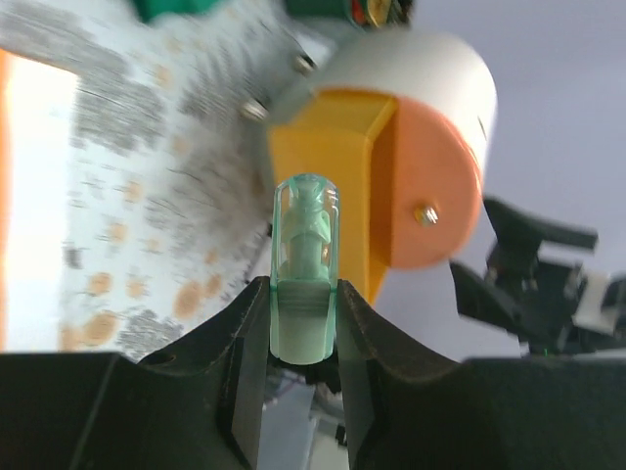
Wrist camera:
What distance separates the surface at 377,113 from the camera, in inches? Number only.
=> 11.7
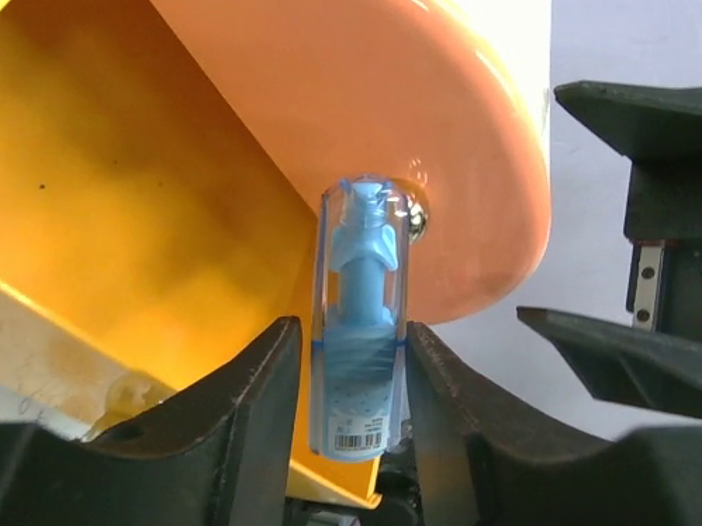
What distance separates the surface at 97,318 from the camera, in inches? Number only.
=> 8.0
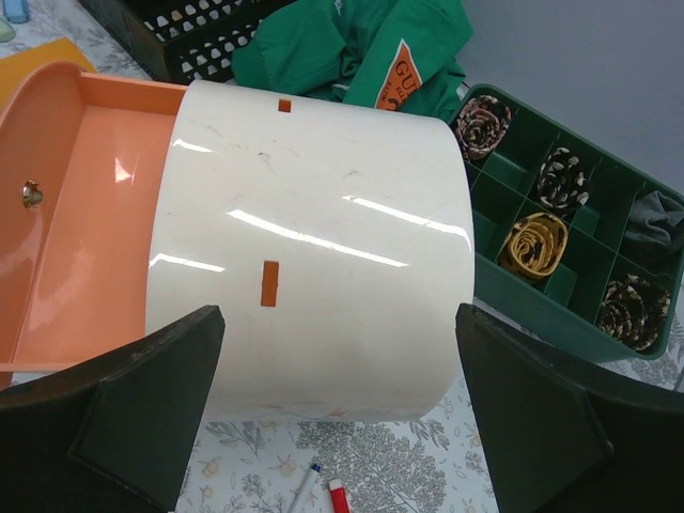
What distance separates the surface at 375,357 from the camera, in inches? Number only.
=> 8.6
